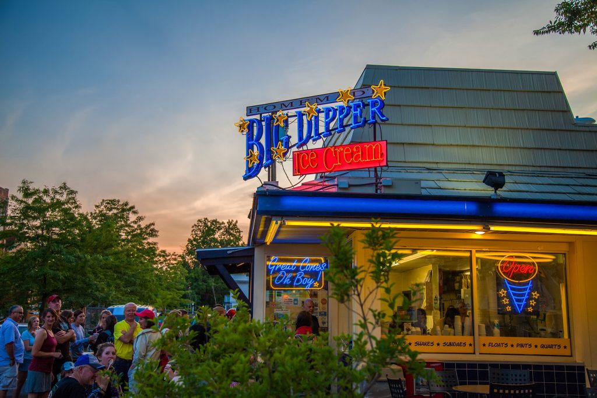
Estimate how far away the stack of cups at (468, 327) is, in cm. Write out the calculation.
Edge pixels: (468, 316), (467, 335)
True size ≈ 32.5 cm
Size in pixels = √((468 - 467)² + (335 - 316)²) = 19 px
Focal length ≈ 540 px
Distance = focal length · true size / size in pixels = 540 · 32.5 / 19 = 923.7 cm
